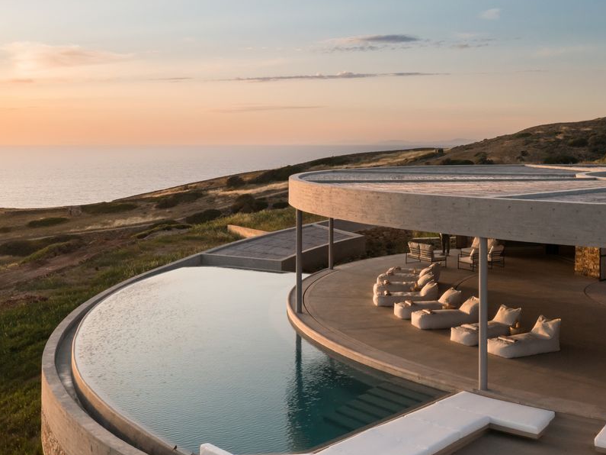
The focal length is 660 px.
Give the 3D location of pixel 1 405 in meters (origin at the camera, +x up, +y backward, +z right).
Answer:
(-4.40, -16.19, -7.47)

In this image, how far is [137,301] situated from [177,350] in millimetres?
4824

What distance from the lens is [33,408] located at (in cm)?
1588

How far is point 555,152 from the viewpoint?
68.7 metres

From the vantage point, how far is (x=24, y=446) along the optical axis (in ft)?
46.8

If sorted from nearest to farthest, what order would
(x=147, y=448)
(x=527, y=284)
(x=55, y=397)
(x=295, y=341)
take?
(x=147, y=448), (x=55, y=397), (x=295, y=341), (x=527, y=284)

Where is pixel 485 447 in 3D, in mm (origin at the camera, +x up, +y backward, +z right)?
(-2820, -8625, 2332)

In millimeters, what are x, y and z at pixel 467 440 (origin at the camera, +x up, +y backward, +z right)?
(-2745, -8686, 2124)

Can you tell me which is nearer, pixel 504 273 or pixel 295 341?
pixel 295 341

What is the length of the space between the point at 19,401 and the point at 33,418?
3.61ft

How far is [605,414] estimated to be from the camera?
30.3 feet

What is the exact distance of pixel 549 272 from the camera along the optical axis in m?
18.7

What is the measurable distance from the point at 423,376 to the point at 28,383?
37.8 feet

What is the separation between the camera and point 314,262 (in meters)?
23.0

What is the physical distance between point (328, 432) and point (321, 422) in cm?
35

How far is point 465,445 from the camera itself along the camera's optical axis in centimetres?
865

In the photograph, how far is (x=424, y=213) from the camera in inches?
418

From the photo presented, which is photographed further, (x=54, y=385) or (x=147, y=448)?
(x=54, y=385)

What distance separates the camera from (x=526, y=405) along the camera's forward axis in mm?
9594

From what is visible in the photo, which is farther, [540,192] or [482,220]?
[540,192]

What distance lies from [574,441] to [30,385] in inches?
543

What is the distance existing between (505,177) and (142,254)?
18271 mm

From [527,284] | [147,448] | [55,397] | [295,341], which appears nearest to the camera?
[147,448]
